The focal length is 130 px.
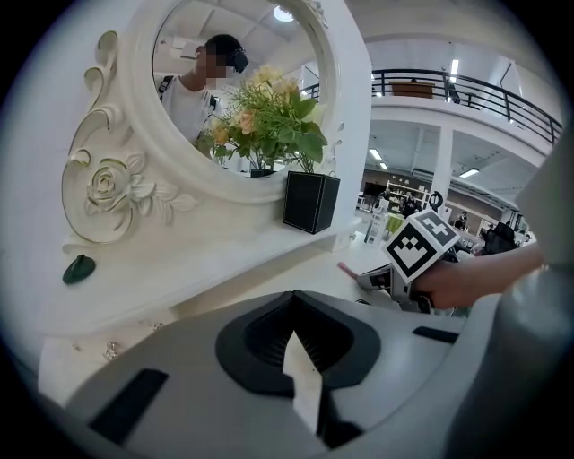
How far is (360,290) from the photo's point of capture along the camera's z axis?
0.255 meters

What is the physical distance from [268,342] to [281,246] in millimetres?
151

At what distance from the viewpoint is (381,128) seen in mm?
2208

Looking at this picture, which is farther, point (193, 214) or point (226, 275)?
point (193, 214)

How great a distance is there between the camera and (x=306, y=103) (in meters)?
0.141

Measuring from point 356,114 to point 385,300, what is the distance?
75.6 cm

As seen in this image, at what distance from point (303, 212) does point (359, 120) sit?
67.8 cm

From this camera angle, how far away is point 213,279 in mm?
130

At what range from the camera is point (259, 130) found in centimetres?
16.0

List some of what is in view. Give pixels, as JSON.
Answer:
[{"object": "ornate mirror", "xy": [229, 90]}]

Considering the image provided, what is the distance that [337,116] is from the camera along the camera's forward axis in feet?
1.148

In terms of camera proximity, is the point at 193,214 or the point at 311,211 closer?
the point at 193,214

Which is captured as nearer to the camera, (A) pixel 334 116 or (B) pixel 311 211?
(B) pixel 311 211

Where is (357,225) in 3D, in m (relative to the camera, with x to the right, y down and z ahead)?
(0.226, -0.008, 0.425)

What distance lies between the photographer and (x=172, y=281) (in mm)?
111

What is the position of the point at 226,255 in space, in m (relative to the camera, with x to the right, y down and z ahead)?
(-0.086, 0.038, 0.172)

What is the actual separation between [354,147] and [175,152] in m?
0.711

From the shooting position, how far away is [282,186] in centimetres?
29.4
